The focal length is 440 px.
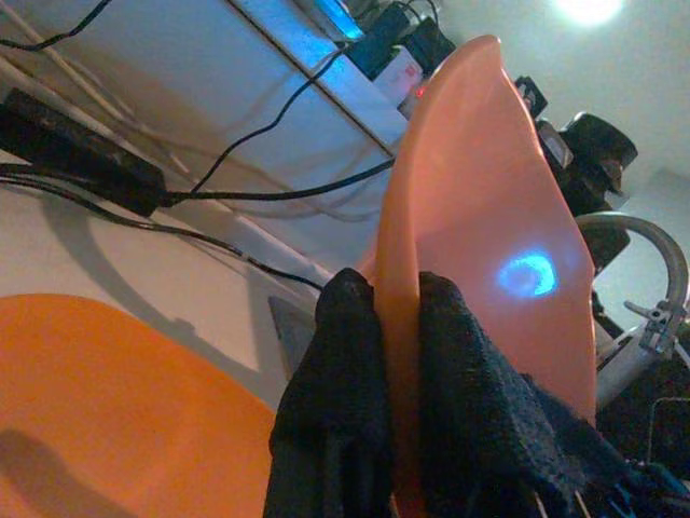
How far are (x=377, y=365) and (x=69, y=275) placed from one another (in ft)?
0.92

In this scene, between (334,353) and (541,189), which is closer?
(334,353)

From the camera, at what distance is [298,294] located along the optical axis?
0.52 meters

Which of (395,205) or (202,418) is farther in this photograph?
(202,418)

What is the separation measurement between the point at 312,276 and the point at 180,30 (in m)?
0.31

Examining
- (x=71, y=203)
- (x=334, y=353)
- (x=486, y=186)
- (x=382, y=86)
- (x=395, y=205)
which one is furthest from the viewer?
(x=382, y=86)

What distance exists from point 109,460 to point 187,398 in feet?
0.17

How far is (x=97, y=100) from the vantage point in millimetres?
393

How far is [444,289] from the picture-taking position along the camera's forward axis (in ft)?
0.26

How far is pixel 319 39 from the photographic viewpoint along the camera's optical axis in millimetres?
414

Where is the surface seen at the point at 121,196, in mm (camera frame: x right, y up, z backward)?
(-203, 57, -387)

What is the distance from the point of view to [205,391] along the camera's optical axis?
25.3 centimetres

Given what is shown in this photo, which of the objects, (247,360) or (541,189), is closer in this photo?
(541,189)

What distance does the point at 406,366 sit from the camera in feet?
0.24

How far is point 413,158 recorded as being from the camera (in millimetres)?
92

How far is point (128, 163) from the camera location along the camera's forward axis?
390 mm

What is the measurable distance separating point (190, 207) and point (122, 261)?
14.4 centimetres

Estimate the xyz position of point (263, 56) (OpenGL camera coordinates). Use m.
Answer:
(-0.082, 0.195, -0.414)

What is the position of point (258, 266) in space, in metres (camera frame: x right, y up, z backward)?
(-0.104, -0.007, -0.502)

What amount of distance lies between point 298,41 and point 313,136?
0.316 ft

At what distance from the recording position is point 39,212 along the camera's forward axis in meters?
0.30

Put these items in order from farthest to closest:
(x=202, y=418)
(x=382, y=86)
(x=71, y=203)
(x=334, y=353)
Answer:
(x=382, y=86) > (x=71, y=203) > (x=202, y=418) > (x=334, y=353)

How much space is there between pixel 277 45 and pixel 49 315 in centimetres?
32.1
